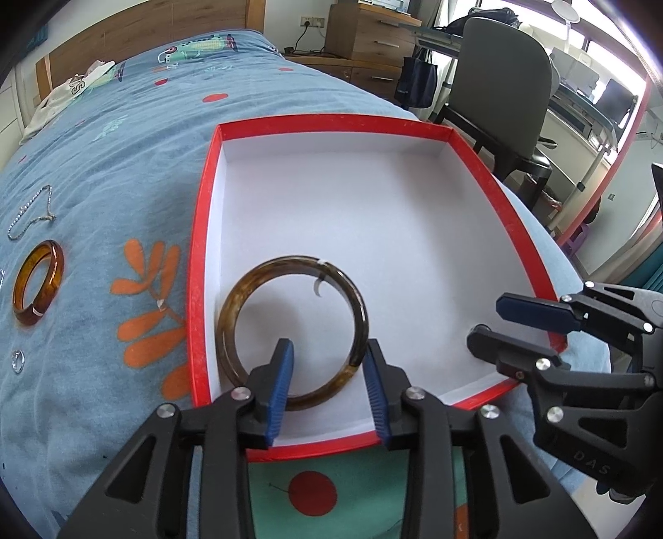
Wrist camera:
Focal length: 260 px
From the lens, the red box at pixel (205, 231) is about 12.2 centimetres away.
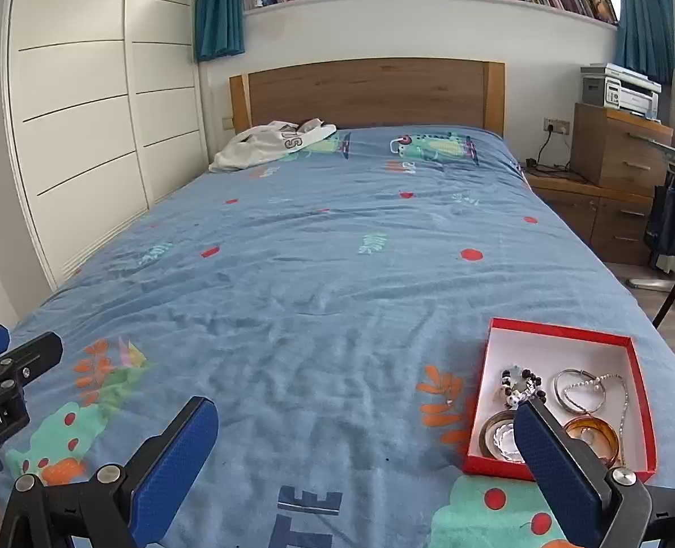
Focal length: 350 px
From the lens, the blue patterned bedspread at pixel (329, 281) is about 58.8 centimetres away.
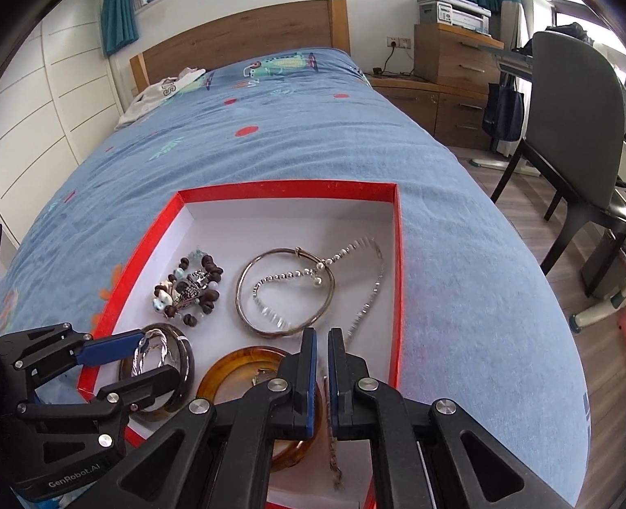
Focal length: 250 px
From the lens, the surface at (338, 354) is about 9.4 centimetres away.
